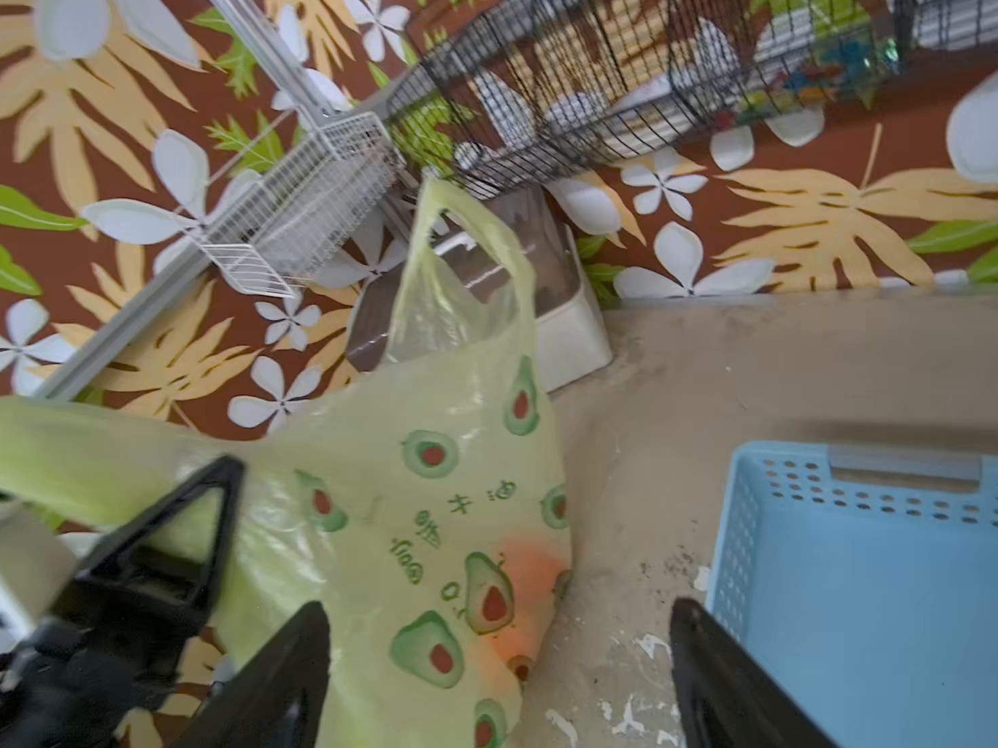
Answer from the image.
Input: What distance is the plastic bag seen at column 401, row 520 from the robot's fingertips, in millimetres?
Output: Around 224 millimetres, I'd say.
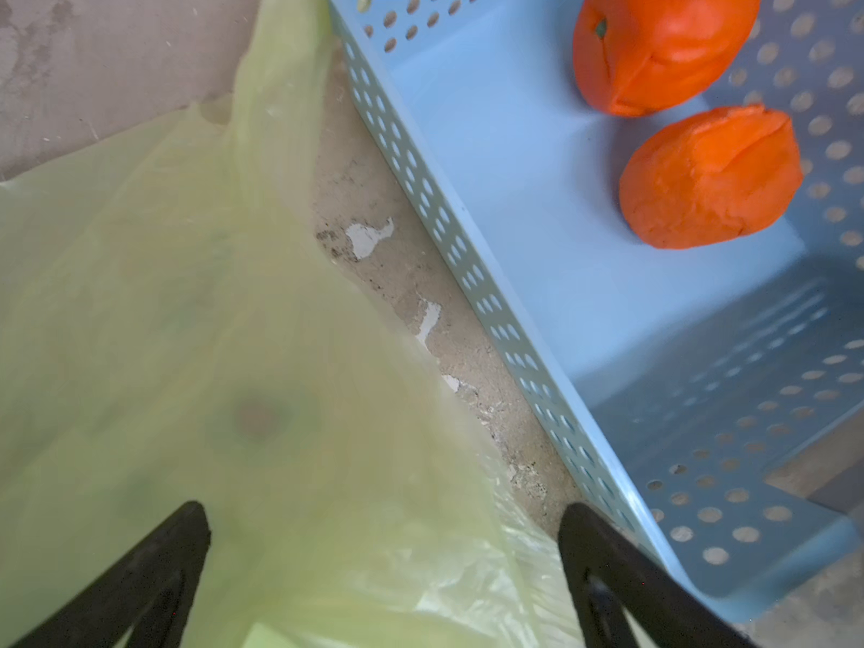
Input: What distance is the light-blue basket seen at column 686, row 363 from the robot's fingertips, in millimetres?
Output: Around 221 millimetres, I'd say.
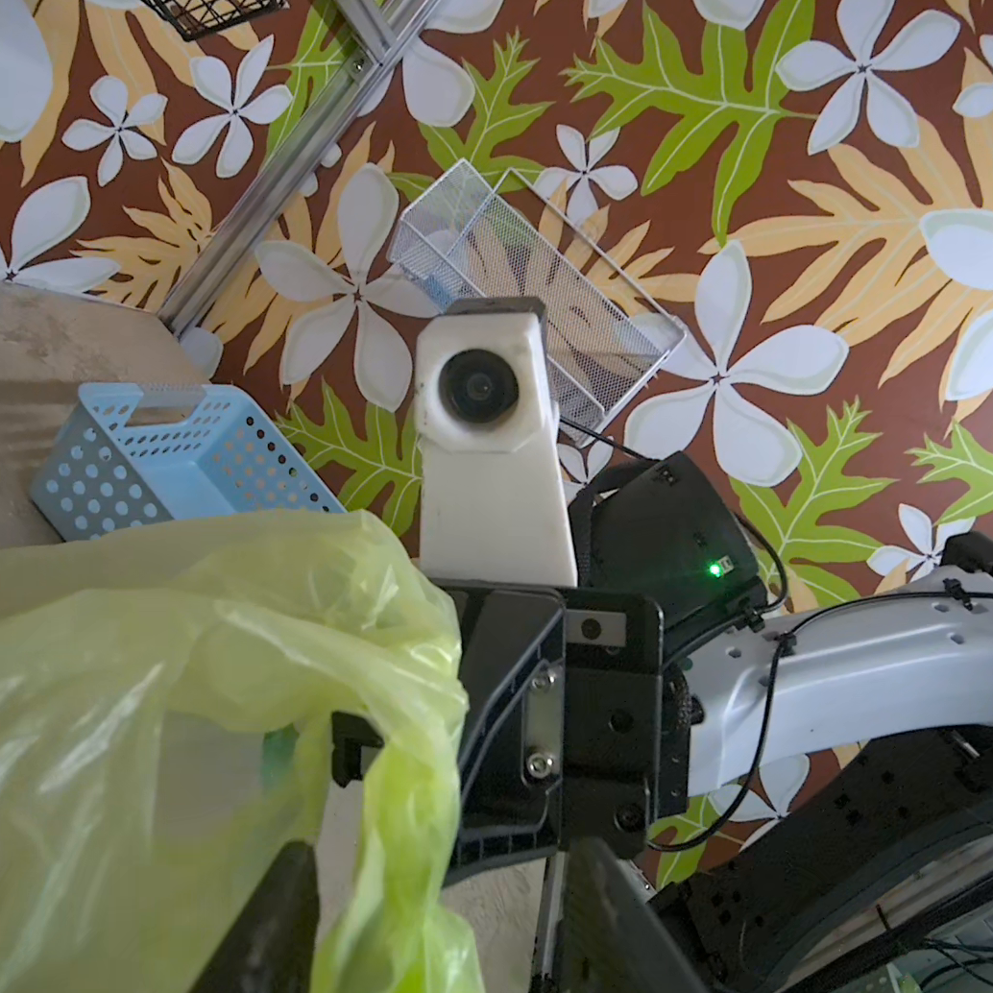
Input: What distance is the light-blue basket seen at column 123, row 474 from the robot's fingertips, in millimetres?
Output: Around 372 millimetres, I'd say.
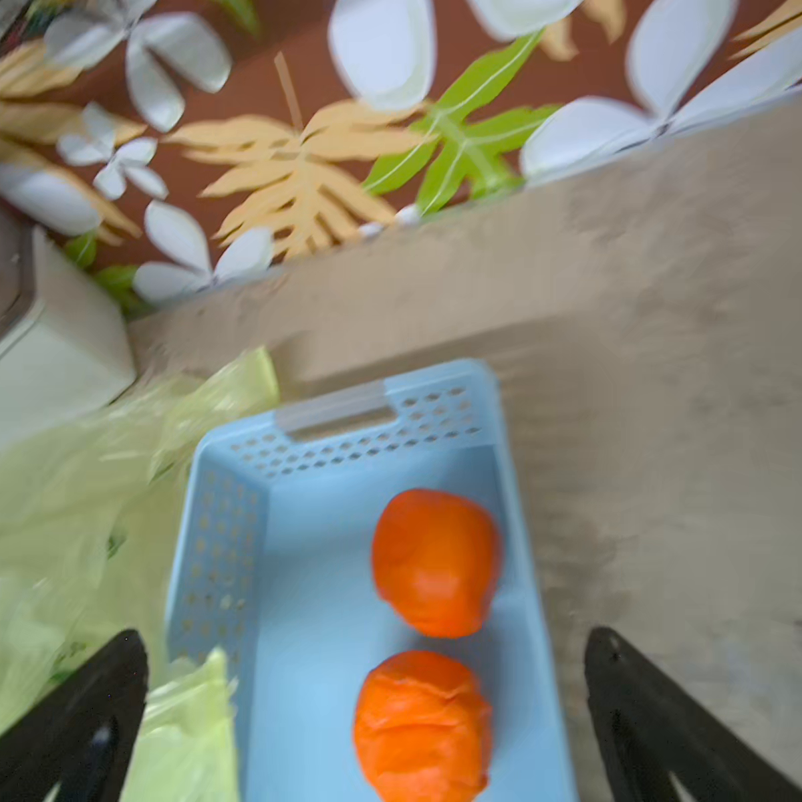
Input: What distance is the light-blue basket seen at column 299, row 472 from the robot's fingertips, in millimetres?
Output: Around 265 millimetres, I'd say.
